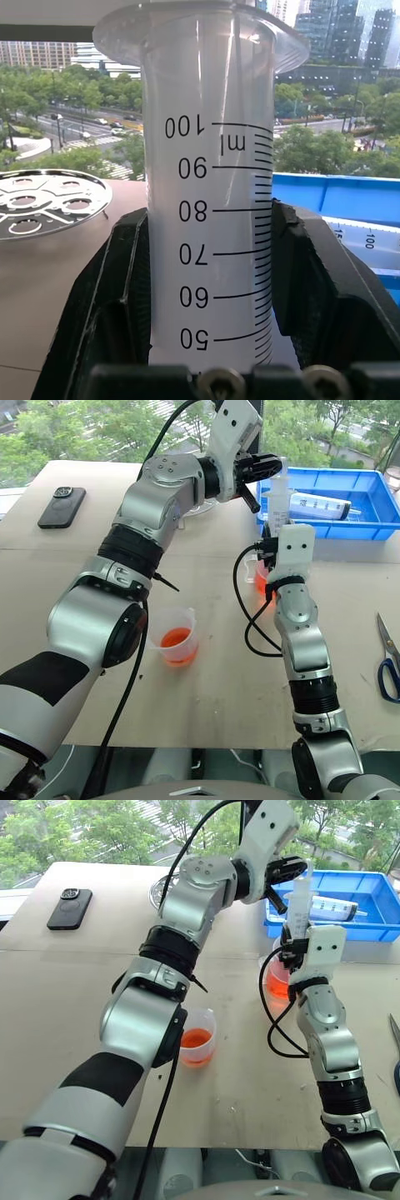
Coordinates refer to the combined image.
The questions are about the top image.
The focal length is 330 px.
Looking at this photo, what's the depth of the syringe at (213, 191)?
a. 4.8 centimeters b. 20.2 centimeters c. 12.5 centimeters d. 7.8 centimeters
d

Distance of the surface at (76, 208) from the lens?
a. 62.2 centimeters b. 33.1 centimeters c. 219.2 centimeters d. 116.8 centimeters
b

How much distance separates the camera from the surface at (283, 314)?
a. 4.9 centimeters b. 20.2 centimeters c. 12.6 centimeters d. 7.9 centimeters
d

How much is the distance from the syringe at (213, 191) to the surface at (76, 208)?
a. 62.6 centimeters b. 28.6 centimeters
b

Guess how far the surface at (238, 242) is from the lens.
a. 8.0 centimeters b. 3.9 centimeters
a

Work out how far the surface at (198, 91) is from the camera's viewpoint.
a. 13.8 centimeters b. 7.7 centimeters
b

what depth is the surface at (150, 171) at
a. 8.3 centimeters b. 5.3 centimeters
a

